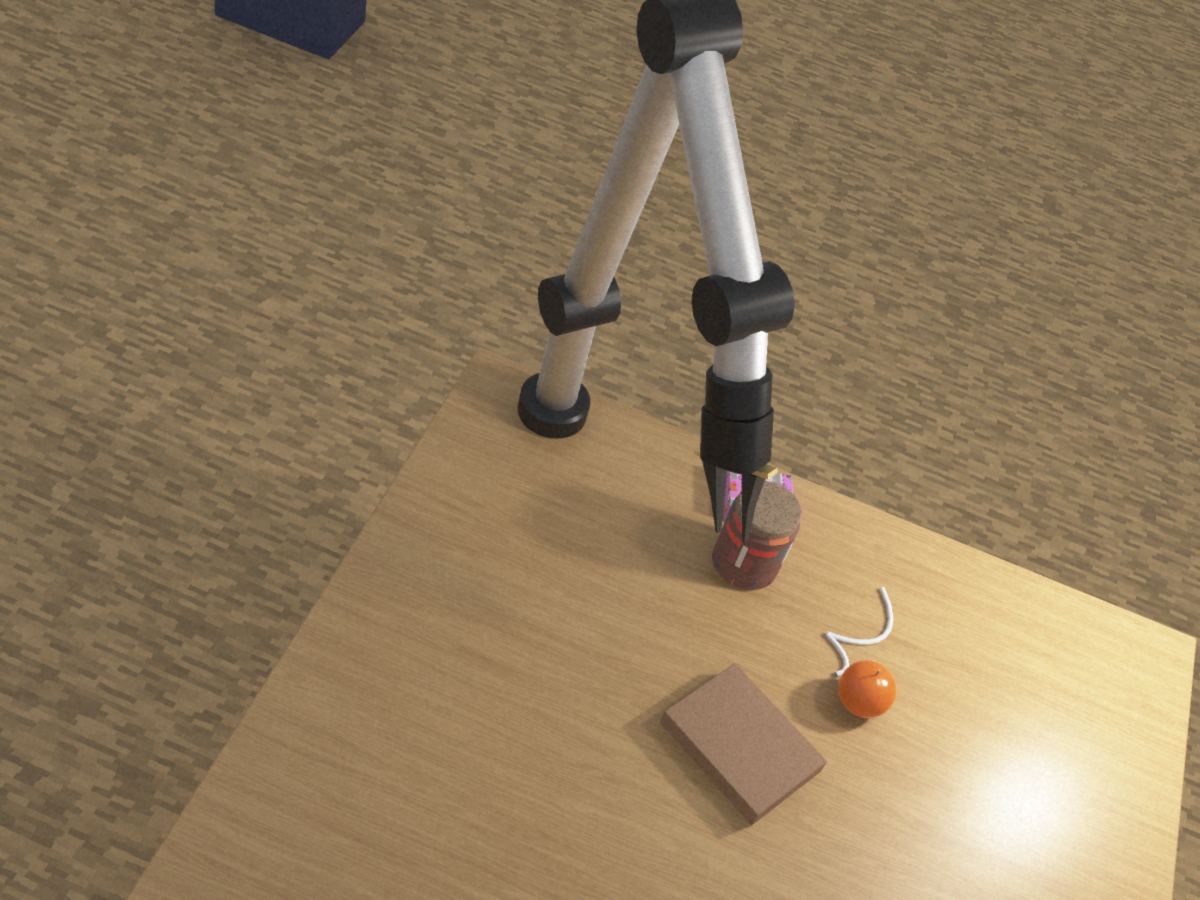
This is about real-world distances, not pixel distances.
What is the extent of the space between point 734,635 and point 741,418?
1.131ft

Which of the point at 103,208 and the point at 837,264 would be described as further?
the point at 837,264

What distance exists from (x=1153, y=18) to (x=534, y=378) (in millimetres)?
2990

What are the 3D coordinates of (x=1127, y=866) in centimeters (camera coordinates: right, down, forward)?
(56.3, 44.4, 152.6)

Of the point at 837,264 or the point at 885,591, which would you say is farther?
the point at 837,264

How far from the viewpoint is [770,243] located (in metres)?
3.068

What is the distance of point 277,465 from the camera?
2.443 meters

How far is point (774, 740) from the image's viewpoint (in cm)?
151.5

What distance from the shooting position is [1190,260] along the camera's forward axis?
3.312m

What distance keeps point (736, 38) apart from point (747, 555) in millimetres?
589

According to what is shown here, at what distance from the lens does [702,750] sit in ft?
4.893

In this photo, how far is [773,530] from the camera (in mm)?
1584

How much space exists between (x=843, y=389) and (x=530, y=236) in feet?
2.328

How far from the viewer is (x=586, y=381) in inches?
106.51

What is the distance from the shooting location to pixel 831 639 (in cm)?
163.8

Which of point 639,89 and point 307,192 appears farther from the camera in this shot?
point 307,192

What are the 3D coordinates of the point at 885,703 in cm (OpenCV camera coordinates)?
(30.9, 27.5, 155.0)
